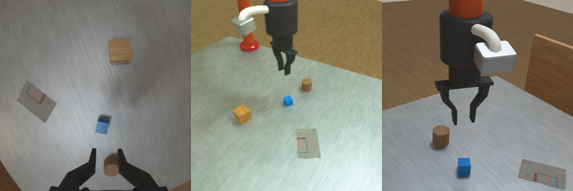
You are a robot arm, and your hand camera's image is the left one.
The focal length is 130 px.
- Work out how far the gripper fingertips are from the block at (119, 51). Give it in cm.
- Roughly 15.5 cm.
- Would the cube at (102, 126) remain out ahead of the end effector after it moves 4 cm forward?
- Yes.
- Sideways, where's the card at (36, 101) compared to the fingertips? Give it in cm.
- 14.3 cm to the left.
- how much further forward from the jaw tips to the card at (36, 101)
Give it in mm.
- Roughly 118 mm.
